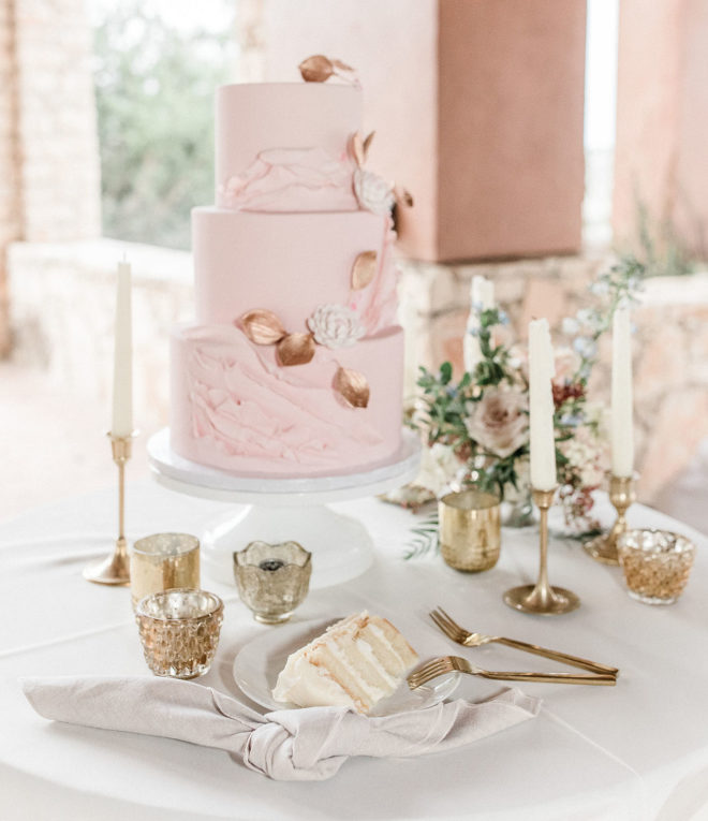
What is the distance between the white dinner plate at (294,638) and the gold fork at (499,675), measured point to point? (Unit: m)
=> 0.19 m.
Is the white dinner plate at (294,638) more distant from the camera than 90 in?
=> No.
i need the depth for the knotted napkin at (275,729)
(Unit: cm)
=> 117 cm.
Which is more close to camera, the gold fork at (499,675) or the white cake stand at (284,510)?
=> The gold fork.
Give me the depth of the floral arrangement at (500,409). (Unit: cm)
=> 153 cm.
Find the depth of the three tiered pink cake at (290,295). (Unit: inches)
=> 59 in.
